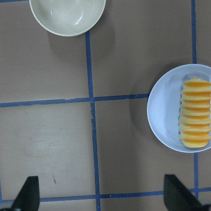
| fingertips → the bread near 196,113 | 361 millimetres |
